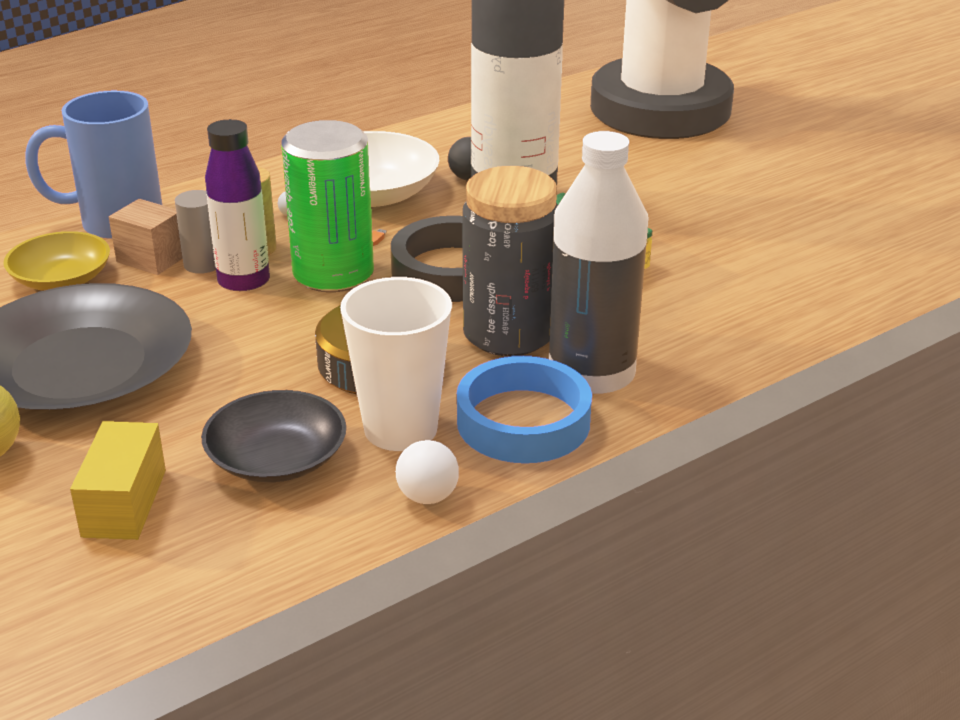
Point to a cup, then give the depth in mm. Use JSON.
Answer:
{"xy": [399, 359], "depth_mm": 840}

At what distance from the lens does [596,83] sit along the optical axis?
4.383ft

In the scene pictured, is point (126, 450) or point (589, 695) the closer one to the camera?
point (589, 695)

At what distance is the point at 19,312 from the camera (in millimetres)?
1003

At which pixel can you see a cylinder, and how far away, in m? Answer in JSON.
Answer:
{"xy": [195, 231], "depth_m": 1.065}

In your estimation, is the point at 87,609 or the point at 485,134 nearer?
the point at 87,609

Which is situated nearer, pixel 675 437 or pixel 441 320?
pixel 675 437

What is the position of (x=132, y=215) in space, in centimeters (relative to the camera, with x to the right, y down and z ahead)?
(-28.1, -11.7, 108.0)

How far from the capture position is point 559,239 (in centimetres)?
89.9

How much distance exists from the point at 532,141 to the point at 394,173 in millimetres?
165

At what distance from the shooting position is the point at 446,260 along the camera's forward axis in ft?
3.627

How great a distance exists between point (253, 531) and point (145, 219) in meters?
0.357

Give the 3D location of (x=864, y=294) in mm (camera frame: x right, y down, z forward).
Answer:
(306, -52, 1062)

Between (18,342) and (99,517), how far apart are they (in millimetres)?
237

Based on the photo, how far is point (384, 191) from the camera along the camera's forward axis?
45.03 inches

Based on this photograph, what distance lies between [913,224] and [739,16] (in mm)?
3344

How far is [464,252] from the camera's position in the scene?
95.9cm

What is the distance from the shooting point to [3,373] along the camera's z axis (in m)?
0.954

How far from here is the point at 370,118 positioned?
11.916 feet
